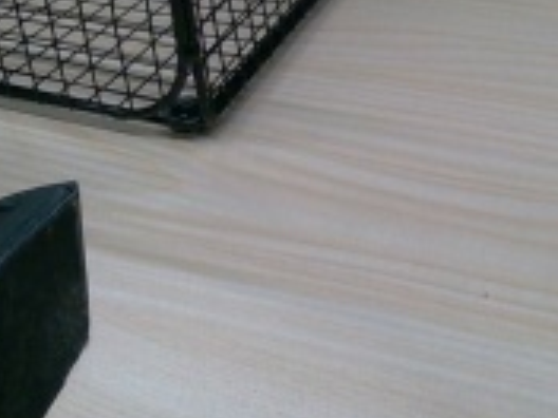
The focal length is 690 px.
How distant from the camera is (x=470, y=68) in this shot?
11.11 inches

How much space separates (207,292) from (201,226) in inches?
1.09

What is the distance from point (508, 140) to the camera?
24.4cm

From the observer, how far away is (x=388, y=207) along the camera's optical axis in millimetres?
220

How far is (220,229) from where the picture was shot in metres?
0.215

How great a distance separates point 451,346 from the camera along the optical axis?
0.587ft

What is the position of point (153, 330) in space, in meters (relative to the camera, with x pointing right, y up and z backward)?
(-0.033, -0.032, -0.187)

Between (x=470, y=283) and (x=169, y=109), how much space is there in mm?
120

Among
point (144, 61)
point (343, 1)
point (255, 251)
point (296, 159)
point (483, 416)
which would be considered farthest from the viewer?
point (343, 1)

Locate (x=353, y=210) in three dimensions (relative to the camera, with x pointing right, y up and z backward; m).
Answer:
(0.024, 0.000, -0.219)

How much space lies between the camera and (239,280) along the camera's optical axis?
0.199 m

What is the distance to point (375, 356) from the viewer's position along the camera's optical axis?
0.178 meters

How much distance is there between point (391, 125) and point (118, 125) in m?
0.102

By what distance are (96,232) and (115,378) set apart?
55 mm

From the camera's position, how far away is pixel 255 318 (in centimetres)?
18.9

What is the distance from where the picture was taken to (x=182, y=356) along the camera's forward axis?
181 millimetres

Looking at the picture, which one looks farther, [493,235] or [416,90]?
[416,90]

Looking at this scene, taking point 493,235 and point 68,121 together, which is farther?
point 68,121

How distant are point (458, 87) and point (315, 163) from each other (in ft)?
0.248

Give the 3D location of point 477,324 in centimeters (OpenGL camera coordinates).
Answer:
(5.3, -3.1, -18.4)

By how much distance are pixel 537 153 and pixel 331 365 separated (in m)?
0.116

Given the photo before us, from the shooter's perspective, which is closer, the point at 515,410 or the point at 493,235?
the point at 515,410

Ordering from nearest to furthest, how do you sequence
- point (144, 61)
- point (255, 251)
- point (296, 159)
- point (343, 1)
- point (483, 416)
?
point (483, 416), point (255, 251), point (296, 159), point (144, 61), point (343, 1)
